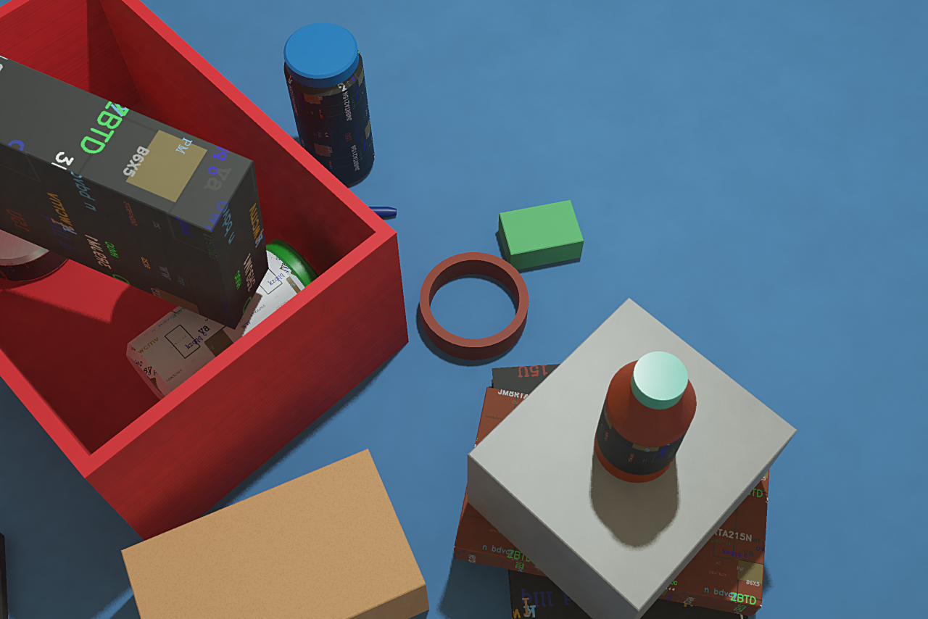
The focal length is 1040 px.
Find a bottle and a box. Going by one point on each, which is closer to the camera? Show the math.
Bottle: at (644, 417), depth ≈ 59.2 cm
Box: at (540, 235), depth ≈ 89.6 cm
Comparison: 59.2 < 89.6
Answer: bottle
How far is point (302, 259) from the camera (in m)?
0.82
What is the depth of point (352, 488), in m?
0.74
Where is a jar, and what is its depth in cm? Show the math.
Pixel: (330, 99)
Opposite edges: (292, 108), (367, 99)
Size in pixels = √((367 − 292)² + (108 − 99)²) = 76 px
Real size ≈ 6.3 cm
Depth = focal length × real size ÷ size in pixels = 1040 × 6.3 ÷ 76 = 86.2 cm
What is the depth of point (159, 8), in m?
1.06
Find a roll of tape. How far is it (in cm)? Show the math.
Pixel: (479, 267)
Opposite edges: (420, 306), (528, 306)
Size in pixels = 528 − 420 = 108 px
Real size ≈ 9.0 cm
Depth = focal length × real size ÷ size in pixels = 1040 × 9.0 ÷ 108 = 86.7 cm
